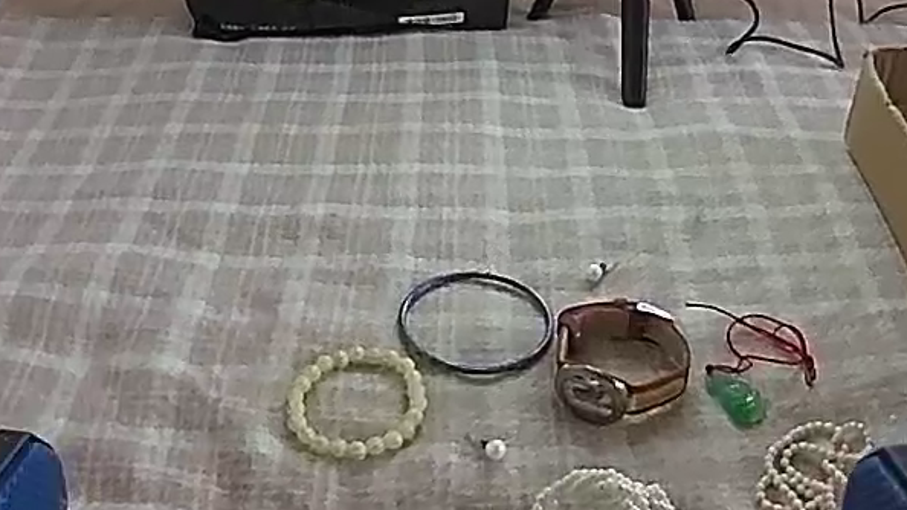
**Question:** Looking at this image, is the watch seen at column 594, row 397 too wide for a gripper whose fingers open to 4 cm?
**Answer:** yes

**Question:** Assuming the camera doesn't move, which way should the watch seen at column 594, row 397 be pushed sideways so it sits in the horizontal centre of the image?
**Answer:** left

